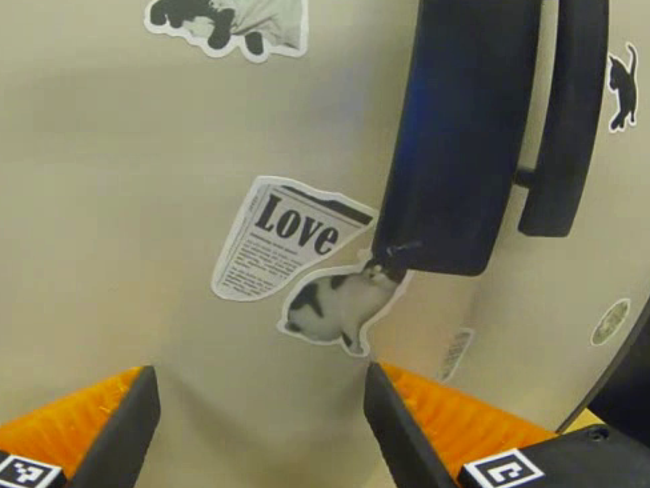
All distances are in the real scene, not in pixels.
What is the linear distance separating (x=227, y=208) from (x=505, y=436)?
120 mm

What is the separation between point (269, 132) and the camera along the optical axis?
127 millimetres

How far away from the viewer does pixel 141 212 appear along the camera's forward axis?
129mm

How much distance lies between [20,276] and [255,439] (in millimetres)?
148

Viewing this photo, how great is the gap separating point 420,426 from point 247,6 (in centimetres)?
15.3

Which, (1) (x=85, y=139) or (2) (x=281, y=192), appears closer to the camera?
(1) (x=85, y=139)

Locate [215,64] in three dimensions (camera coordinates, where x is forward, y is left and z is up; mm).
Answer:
(112, 32, 59)

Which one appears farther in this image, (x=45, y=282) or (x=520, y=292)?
(x=520, y=292)

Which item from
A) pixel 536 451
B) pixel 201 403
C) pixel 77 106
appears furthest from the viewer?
pixel 201 403

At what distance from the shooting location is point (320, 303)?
0.166 metres

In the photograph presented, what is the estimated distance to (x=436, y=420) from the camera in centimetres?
12.2

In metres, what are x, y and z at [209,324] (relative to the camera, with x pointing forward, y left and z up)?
(0.159, 0.043, -0.037)

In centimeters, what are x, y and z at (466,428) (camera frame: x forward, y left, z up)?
(11.4, -4.4, -6.5)

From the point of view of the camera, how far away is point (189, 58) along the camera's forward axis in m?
0.109

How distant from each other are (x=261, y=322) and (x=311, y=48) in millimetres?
114

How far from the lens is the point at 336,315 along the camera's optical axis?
172mm

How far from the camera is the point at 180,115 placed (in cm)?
11.7

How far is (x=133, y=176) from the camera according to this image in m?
0.123

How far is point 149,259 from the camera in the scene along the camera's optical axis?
13.9cm

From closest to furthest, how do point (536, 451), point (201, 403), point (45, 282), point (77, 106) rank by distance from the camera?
point (536, 451) → point (77, 106) → point (45, 282) → point (201, 403)

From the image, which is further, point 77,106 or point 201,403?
point 201,403

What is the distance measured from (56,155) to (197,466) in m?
0.206

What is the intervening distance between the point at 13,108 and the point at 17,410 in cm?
17.1
